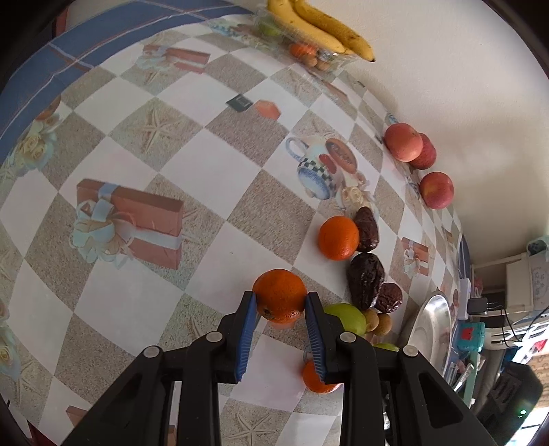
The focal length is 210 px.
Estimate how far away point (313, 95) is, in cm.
23.6
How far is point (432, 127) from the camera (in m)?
0.341
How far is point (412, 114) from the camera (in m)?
0.343
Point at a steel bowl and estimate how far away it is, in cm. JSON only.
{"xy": [428, 332], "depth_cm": 28.4}
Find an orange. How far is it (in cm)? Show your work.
Location: (338, 234)
Opposite edges: (338, 215), (338, 260)
Apparent size = 260 − 215 = 45 px
Actual size ≈ 3.8 cm
Depth = focal length × actual size / apparent size = 210 × 3.8 / 45 = 17.7 cm
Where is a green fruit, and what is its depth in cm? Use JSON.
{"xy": [353, 321], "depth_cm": 15.7}
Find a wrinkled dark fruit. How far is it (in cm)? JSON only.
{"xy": [364, 271], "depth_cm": 18.0}
